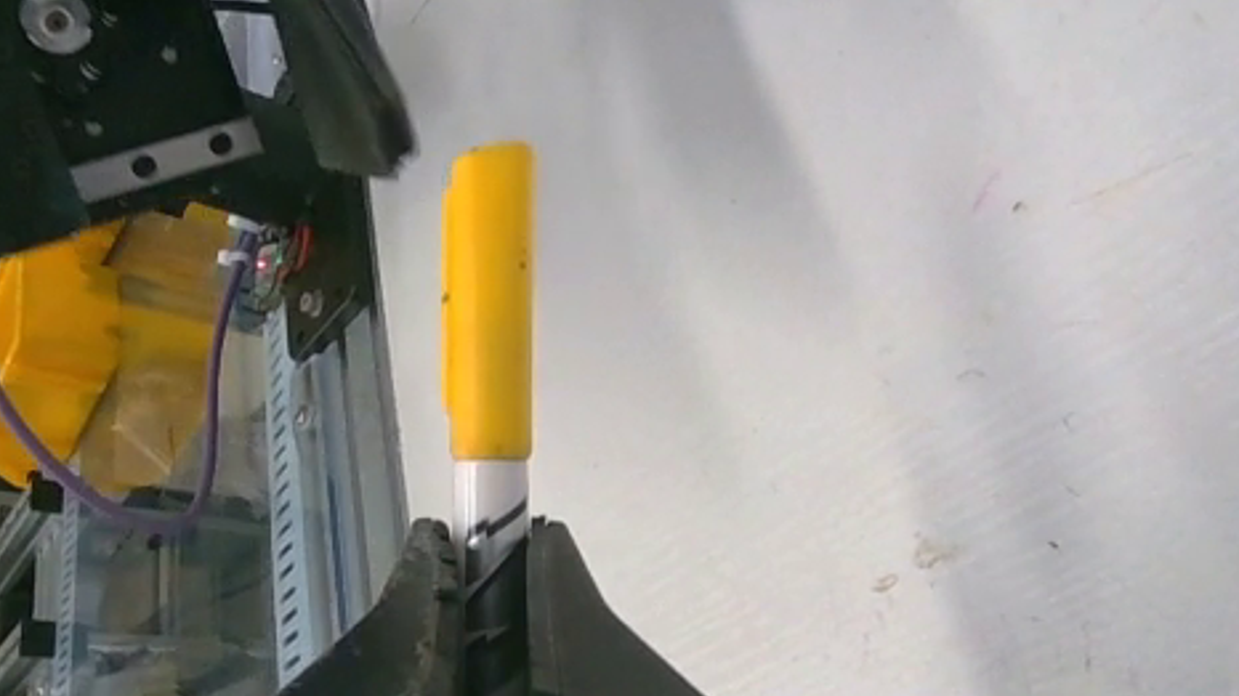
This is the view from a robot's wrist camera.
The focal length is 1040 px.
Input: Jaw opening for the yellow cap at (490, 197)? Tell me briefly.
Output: The yellow cap at (490, 197) measures 1.2 cm across.
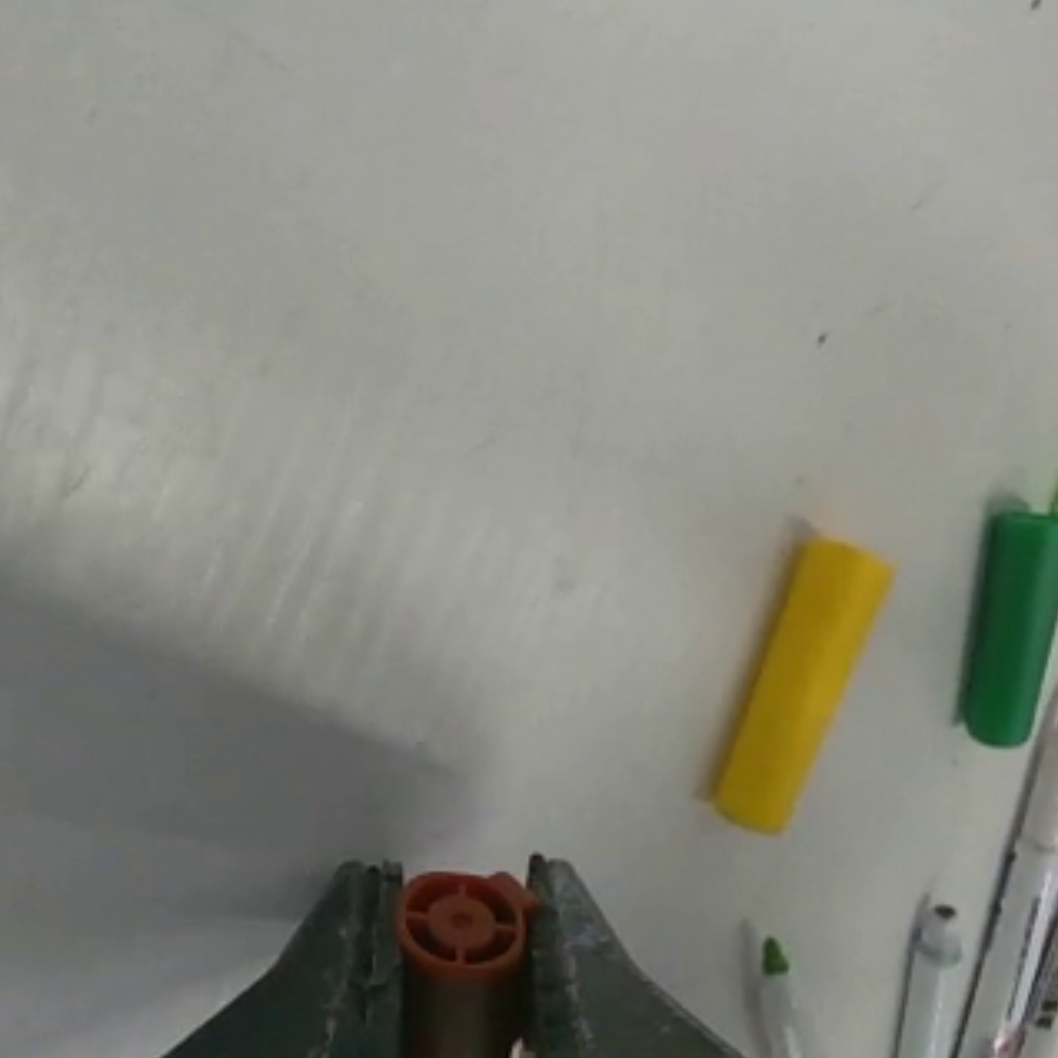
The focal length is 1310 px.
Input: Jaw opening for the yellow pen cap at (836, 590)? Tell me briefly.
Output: The yellow pen cap at (836, 590) measures 1.1 cm across.
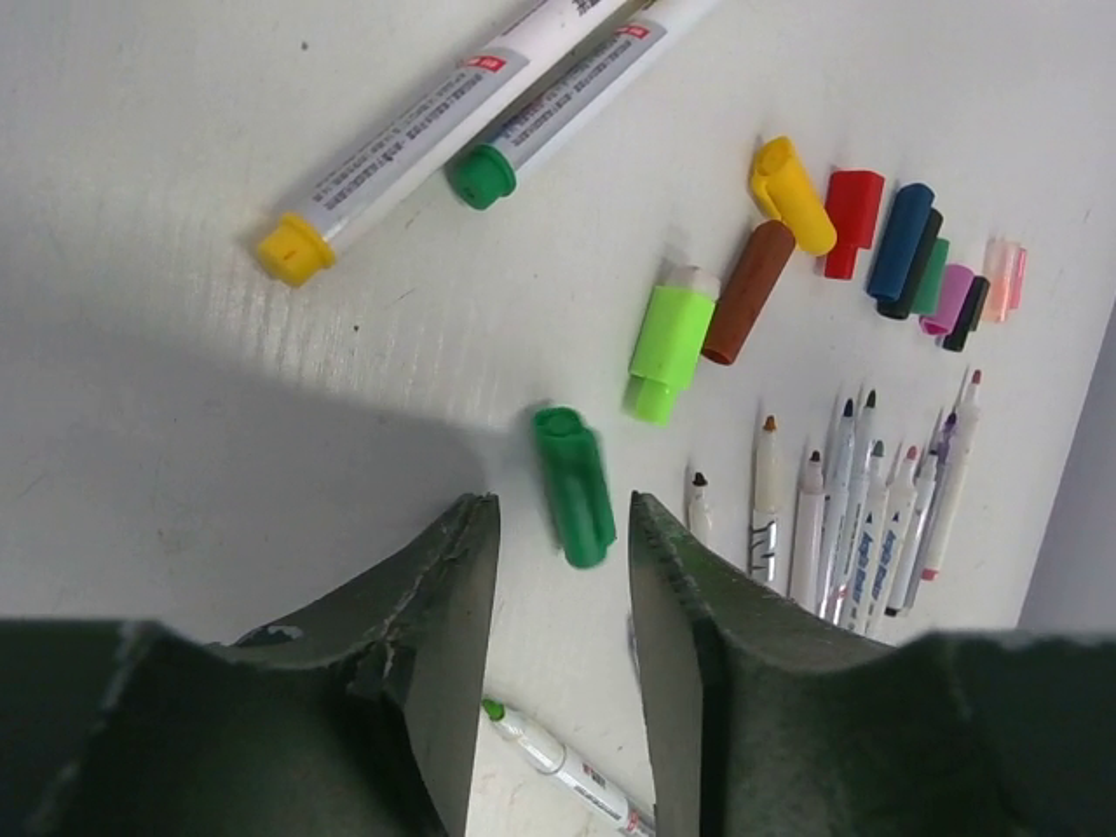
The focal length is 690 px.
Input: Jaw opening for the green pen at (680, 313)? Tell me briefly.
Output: The green pen at (680, 313) measures 1.5 cm across.
